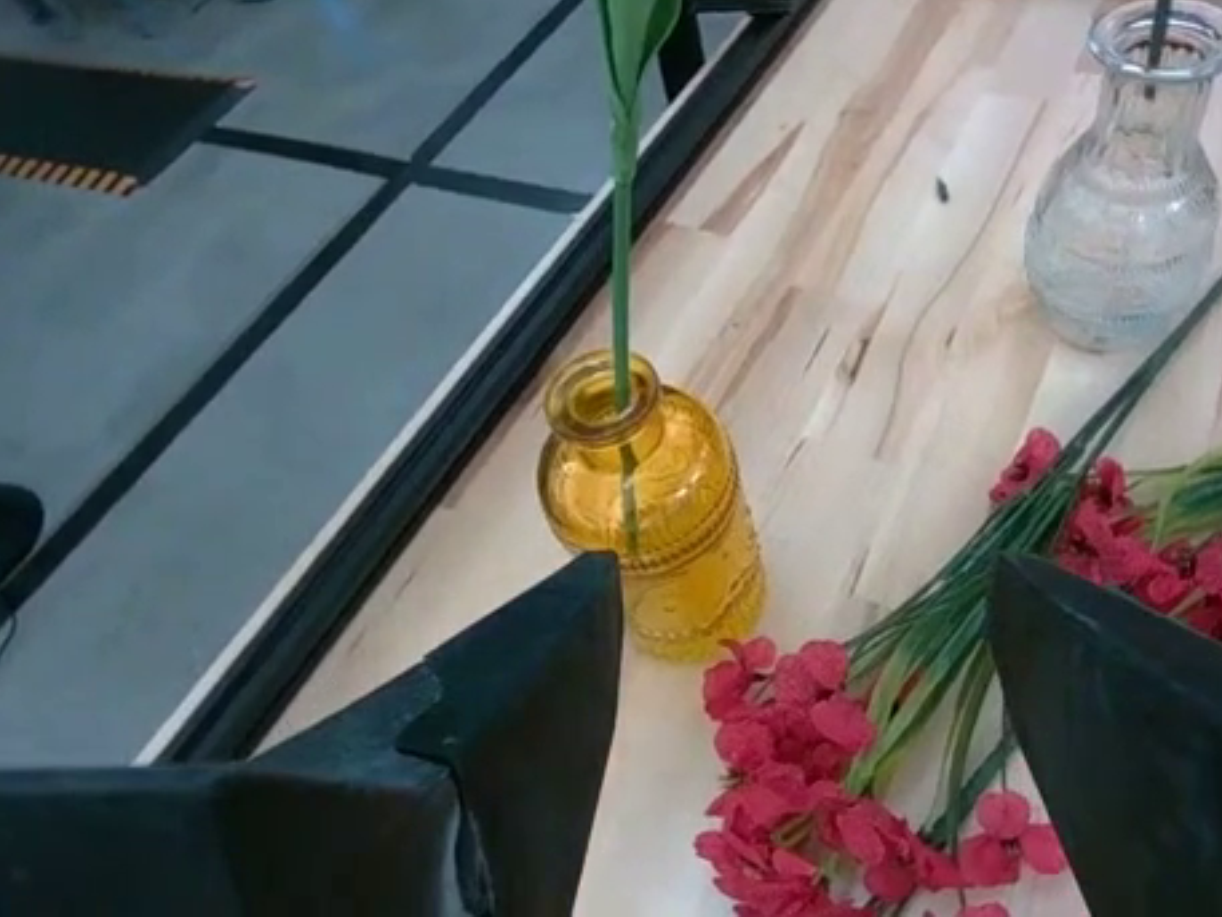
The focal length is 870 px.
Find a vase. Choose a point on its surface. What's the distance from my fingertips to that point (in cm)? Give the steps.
Where the fingertips would meet: at (805, 595), depth ~ 11.0 cm
Vase: at (1129, 199), depth ~ 32.9 cm
Forward = object depth - fingertip depth = 32.9 - 11.0 = 21.9 cm
Right of the fingertips ~ 14.4 cm
Down from the fingertips ~ -11.3 cm
Distance = sqrt(forward**2 + right**2 + down**2) = sqrt(21.9**2 + 14.4**2 + (-11.3)**2) = 28.5 cm
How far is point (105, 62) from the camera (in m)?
2.686
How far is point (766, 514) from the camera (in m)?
0.365
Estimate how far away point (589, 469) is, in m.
0.262
